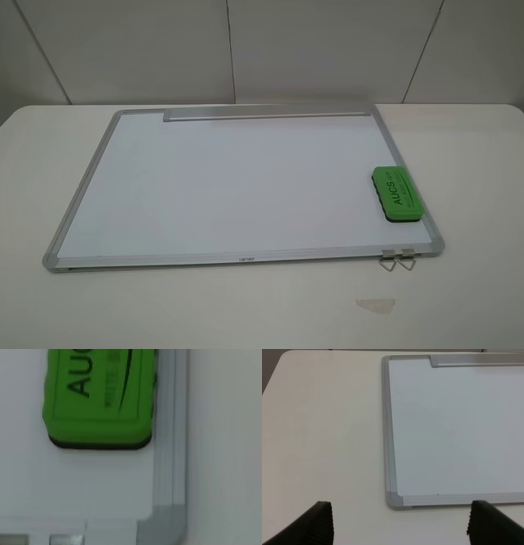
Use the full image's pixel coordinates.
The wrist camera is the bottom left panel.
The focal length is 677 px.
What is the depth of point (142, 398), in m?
0.367
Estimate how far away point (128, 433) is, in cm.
36.1
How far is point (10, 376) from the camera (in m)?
0.395
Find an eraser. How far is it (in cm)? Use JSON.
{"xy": [101, 359], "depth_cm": 37.2}
